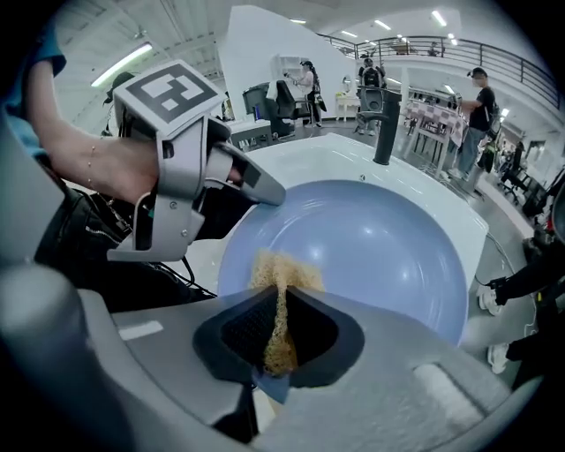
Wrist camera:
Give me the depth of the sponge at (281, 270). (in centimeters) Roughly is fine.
11 cm
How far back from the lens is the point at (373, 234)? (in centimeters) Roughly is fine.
14 cm
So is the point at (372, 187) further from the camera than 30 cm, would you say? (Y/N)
N
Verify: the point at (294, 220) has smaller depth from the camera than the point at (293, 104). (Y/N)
Y
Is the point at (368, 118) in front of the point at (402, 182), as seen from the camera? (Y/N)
Y
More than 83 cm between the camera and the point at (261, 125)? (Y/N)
Y
